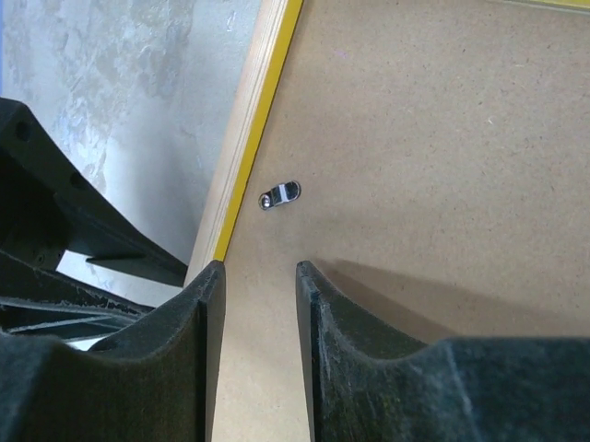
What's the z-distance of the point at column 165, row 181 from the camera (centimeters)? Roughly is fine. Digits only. 24
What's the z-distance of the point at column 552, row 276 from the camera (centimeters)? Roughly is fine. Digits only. 11
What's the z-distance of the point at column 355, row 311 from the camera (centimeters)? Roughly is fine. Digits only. 10
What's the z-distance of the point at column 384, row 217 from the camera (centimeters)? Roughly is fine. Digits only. 14
